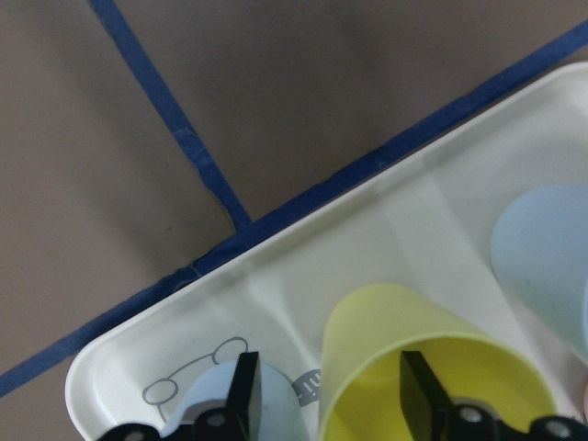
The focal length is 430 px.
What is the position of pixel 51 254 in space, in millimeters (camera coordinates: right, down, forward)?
(-116, 15, 201)

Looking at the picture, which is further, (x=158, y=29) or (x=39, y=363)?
(x=39, y=363)

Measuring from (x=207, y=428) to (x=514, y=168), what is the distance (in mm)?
173

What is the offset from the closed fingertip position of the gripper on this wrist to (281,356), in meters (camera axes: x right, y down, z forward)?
(-0.020, 0.009, 0.051)

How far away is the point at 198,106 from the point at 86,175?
61mm

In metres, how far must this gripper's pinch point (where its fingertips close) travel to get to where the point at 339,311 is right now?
0.041

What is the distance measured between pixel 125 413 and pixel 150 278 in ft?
0.232

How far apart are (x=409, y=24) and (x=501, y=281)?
0.415 ft

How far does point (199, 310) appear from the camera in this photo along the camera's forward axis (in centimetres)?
20.5

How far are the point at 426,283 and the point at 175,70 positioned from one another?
0.503ft

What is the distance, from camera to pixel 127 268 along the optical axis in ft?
0.668

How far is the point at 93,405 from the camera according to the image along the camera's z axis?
0.681ft

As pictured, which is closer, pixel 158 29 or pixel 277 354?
pixel 158 29

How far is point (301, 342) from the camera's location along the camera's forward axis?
21.1 cm

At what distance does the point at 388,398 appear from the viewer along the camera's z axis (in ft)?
0.645

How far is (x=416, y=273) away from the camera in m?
0.206

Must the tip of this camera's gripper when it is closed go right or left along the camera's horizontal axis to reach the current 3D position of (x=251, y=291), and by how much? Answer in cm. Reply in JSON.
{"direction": "left", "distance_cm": 3.4}

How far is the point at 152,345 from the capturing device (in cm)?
20.7

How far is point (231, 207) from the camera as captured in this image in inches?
7.93

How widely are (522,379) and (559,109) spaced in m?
0.126

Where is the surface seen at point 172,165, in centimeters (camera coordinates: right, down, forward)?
(-5.7, -2.6, 19.7)

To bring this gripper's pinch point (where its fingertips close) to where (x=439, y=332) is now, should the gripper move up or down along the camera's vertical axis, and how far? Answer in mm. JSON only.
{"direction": "up", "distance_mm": 24}

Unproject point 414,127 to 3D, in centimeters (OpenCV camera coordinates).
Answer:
(5.5, -4.4, 19.9)

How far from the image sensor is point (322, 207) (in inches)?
8.05

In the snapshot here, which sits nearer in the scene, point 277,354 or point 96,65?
point 96,65
